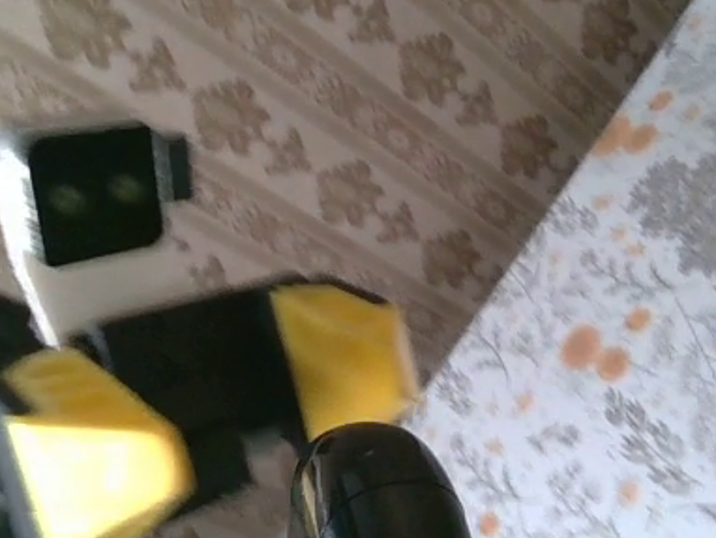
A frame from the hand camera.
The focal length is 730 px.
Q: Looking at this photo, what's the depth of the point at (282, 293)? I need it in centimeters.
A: Depth: 23.7 centimeters.
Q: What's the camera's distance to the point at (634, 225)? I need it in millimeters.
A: 609 millimeters from the camera.
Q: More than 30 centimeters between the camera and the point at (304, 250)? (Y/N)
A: Y
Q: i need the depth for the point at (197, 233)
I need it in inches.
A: Maybe 27.4 inches.
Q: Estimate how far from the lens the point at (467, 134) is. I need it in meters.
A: It's roughly 0.745 meters from the lens.
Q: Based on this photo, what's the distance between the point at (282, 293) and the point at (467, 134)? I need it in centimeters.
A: About 54.5 centimeters, straight-line.
